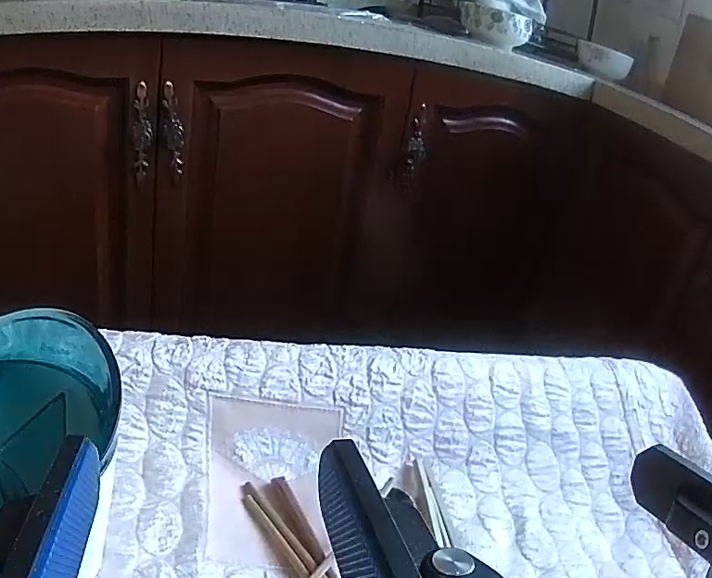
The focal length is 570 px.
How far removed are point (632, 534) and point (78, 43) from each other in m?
0.85

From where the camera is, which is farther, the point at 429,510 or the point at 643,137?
the point at 643,137

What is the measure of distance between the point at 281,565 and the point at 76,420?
160 millimetres

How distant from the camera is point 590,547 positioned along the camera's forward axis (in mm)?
395

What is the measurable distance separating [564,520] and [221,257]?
68.7cm

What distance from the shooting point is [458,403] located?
45.6 centimetres

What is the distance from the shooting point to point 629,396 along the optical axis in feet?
1.66

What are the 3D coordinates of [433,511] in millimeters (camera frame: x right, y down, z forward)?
(63, 160, 395)

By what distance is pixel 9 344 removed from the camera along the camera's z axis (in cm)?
27.0

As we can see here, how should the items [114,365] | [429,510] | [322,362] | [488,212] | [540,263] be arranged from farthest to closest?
[540,263]
[488,212]
[322,362]
[429,510]
[114,365]

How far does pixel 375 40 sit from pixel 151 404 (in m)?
0.65

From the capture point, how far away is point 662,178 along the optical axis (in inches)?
34.48

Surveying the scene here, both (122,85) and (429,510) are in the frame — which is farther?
(122,85)

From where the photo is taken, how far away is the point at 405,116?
91.3cm

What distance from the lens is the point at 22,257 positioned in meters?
0.79

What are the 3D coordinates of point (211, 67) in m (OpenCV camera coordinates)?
(-0.193, -0.322, 0.760)

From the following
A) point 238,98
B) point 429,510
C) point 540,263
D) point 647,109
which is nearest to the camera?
point 429,510

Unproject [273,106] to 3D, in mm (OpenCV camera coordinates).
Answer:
(-114, -276, 826)

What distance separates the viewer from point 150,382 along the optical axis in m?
0.39

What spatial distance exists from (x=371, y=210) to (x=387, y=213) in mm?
33

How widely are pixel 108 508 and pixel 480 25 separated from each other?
108.7cm

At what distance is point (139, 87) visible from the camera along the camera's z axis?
73.5 centimetres

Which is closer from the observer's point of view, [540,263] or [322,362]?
[322,362]
